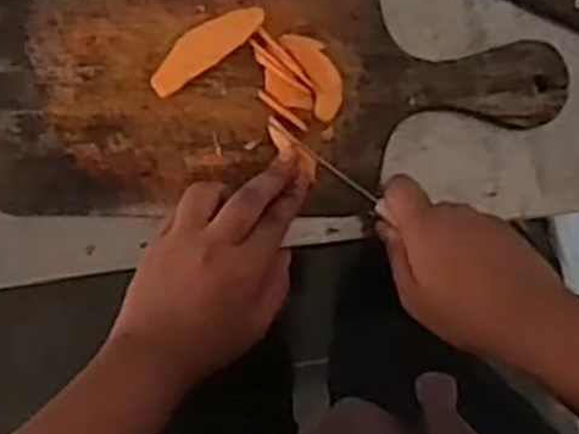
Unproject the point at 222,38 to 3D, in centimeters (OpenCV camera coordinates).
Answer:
(-4.3, -11.4, 59.7)

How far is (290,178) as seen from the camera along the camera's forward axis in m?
0.596

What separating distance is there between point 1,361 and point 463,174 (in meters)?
0.822

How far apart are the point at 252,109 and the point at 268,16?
0.061 metres

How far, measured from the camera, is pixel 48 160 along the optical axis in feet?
2.013

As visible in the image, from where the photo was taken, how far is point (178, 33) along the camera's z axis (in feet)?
1.991

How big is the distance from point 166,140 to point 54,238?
0.104 m

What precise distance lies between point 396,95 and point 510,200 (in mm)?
105

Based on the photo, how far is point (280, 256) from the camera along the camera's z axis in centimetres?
60.6

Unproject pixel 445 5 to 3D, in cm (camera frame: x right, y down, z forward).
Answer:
(10.3, -14.1, 63.8)

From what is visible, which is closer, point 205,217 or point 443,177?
point 205,217

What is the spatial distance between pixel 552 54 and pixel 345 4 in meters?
0.137

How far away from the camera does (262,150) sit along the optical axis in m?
0.610

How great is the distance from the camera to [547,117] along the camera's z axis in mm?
618

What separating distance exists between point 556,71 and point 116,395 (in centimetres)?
34.7

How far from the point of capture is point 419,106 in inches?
24.36

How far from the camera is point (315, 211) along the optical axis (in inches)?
24.70

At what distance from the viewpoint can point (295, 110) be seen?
0.612 meters

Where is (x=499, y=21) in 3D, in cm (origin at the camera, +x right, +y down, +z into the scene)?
(13.8, -13.0, 64.0)
